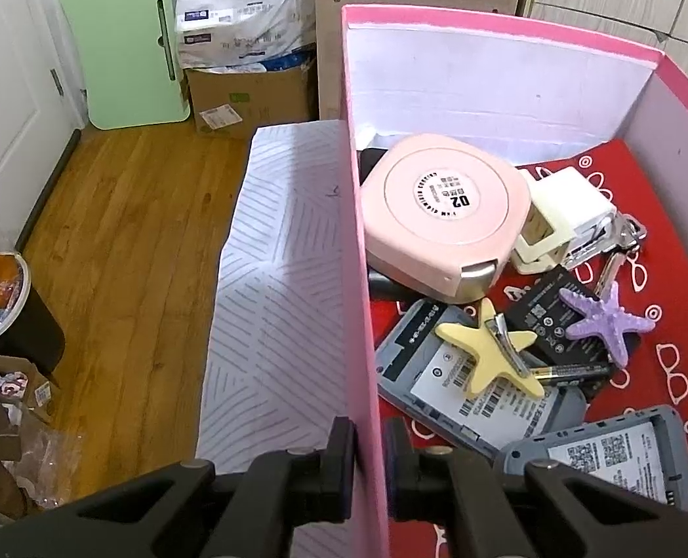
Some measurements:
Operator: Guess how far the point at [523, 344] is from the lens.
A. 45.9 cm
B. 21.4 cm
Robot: B
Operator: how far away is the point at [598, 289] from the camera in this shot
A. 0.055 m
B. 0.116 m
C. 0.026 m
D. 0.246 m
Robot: D
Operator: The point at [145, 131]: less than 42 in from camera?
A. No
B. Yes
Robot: A
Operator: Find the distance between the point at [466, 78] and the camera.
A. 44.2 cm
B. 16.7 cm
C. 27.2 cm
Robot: C
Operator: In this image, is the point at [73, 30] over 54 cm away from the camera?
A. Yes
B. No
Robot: A
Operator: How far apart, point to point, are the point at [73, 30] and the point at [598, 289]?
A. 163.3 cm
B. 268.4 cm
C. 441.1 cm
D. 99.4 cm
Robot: A
